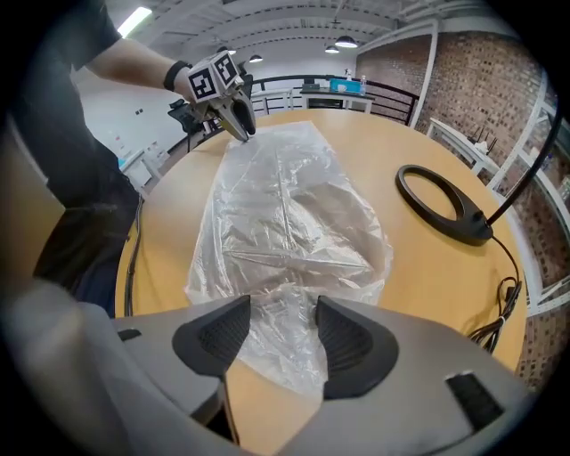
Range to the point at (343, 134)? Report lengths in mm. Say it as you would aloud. two hundred seventy-one millimetres
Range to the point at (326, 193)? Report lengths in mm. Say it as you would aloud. one hundred sixty-two millimetres
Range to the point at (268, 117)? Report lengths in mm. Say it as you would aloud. four hundred eight millimetres
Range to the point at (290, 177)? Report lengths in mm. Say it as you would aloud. one hundred eighty-seven millimetres
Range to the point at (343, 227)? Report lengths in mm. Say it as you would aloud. one hundred thirty-three millimetres
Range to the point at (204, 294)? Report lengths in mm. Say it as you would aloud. one hundred seven millimetres
